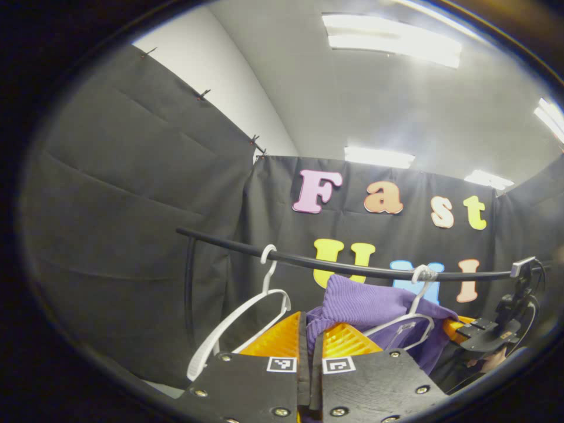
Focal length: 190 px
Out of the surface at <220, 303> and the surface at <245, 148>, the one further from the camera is the surface at <245, 148>.
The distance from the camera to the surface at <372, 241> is thirty-five inches.
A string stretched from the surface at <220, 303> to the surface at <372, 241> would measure thirty-six inches.
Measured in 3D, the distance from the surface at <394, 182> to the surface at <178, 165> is forty-eight inches.
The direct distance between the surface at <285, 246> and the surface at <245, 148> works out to thirty-two inches.
